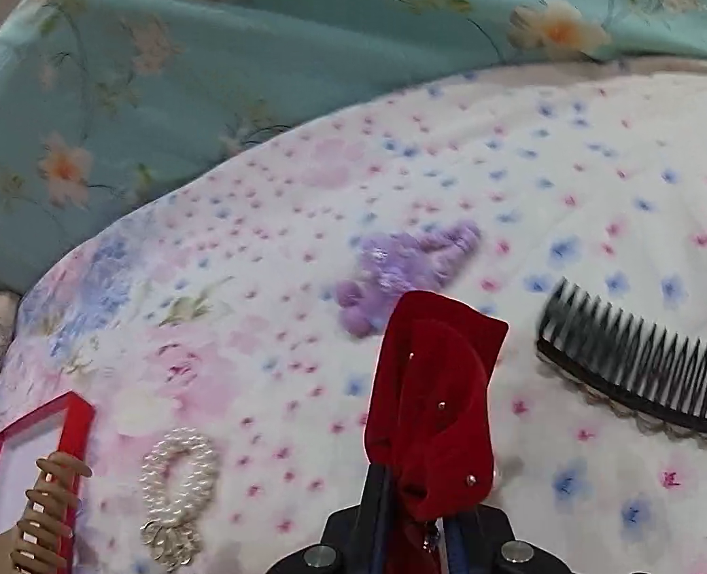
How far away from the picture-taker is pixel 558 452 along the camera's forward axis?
0.438 feet

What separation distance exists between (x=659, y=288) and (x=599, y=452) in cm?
8.7

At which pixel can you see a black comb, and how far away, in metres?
(689, 376), 0.122 metres

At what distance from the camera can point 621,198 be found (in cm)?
20.8

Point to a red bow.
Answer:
(434, 417)

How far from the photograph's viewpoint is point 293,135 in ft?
1.337

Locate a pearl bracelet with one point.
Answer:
[179,485]

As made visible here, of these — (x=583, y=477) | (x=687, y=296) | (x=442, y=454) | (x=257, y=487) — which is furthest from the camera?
(x=257, y=487)

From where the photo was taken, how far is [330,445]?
19.3cm

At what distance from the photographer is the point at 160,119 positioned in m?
0.399

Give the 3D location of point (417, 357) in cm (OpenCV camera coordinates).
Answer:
(1.8, 2.0, 11.7)

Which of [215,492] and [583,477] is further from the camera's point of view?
[215,492]

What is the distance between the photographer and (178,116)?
400 mm

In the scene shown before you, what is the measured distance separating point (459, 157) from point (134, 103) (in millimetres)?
344

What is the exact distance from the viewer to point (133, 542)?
0.204 m

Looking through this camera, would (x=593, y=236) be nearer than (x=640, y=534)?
No

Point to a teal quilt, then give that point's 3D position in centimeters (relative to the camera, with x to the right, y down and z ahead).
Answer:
[336,37], at (-2.5, -24.5, 35.6)

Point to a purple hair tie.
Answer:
[404, 274]

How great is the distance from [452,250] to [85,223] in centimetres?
48.8

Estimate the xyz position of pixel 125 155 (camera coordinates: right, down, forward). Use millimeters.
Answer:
(-266, -162, 421)

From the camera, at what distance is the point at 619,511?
4.15 inches

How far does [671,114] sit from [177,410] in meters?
0.451
